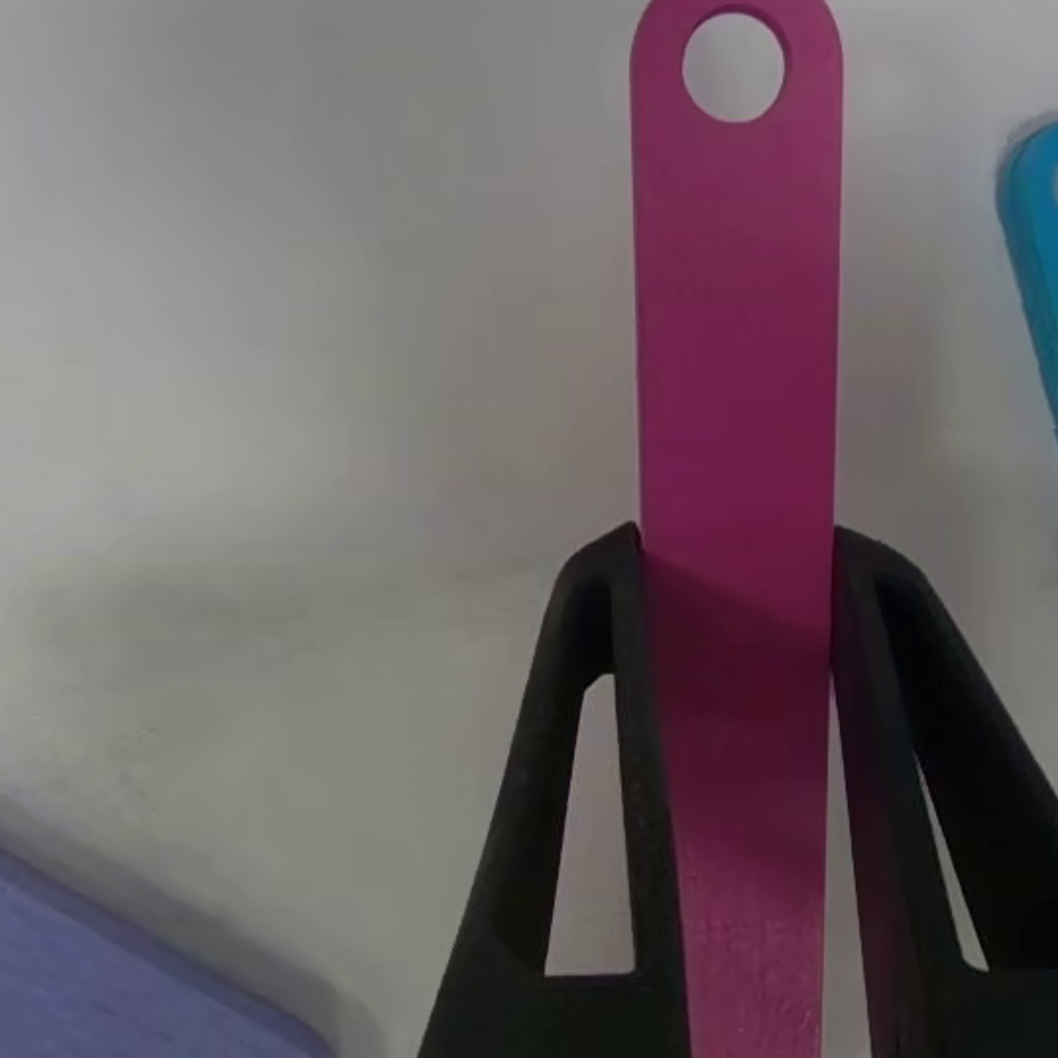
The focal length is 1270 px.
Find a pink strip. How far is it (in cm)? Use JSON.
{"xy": [738, 319], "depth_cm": 10.8}
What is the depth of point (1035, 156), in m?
0.148
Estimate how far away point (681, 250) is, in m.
0.105
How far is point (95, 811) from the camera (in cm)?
13.5
